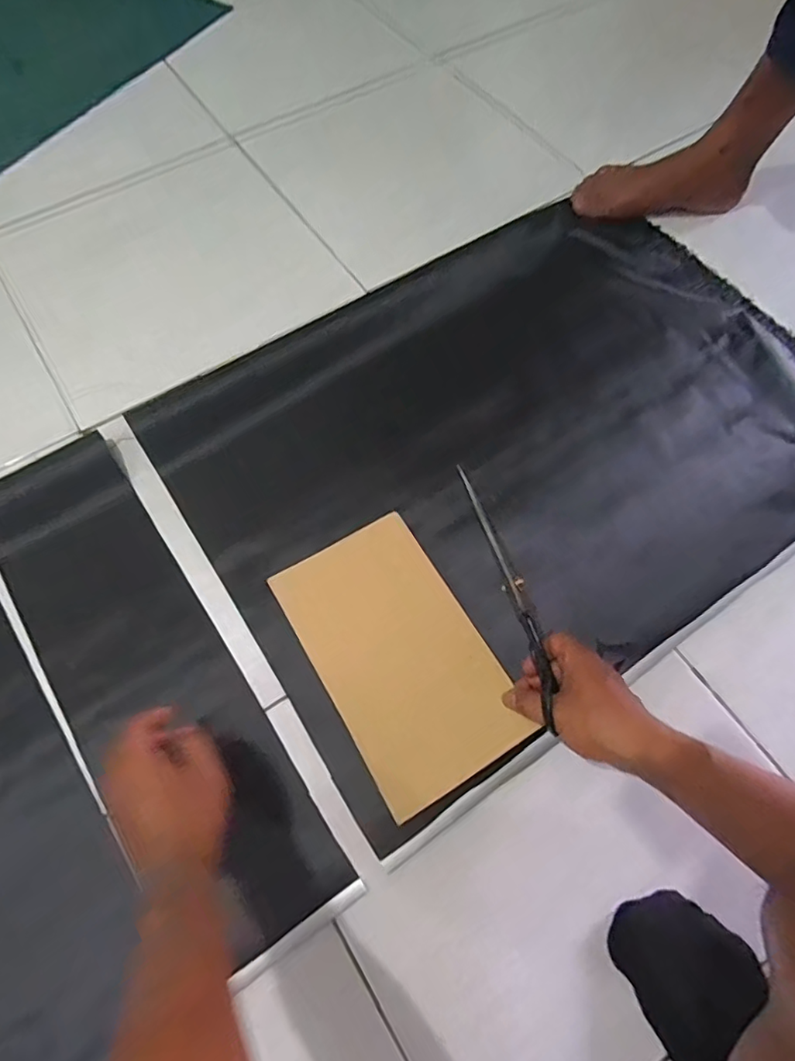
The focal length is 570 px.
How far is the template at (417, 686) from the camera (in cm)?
56.0
